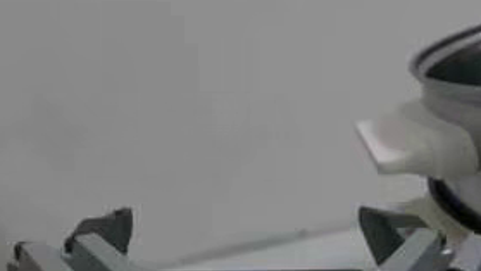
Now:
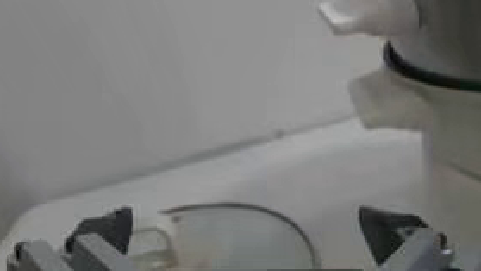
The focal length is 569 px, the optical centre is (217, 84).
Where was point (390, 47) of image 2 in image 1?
[441, 182]
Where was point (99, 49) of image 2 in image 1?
[115, 133]
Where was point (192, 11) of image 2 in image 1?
[215, 98]
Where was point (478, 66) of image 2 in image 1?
out of view
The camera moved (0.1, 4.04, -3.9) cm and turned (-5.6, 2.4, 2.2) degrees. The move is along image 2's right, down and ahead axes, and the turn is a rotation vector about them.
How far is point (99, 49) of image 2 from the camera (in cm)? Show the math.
In image 1: (115, 133)
Lens distortion: small
With the camera's turn undone = (115, 133) rotated by (5.6, -2.4, -2.2) degrees = (92, 82)
Parallax in y = 82 - 49 = 33 px
Pixels from centre = 82 - 84 = -2 px
Depth = (focal length * move down - pixels from centre * move ahead) / parallax = (569 * 4.04 - (-2) * (-3.9)) / 33 = (2298.76 - 7.8) / 33 = 2290.96 / 33 = 69.4 cm
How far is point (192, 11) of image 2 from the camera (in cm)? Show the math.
In image 1: (215, 98)
Lens distortion: small
With the camera's turn undone = (215, 98) rotated by (5.6, -2.4, -2.2) degrees = (191, 43)
Parallax in y = 43 - 11 = 32 px
Pixels from centre = 43 - 84 = -41 px
Depth = (focal length * move down - pixels from centre * move ahead) / parallax = (569 * 4.04 - (-41) * (-3.9)) / 32 = (2298.76 - 159.9) / 32 = 2138.86 / 32 = 66.8 cm
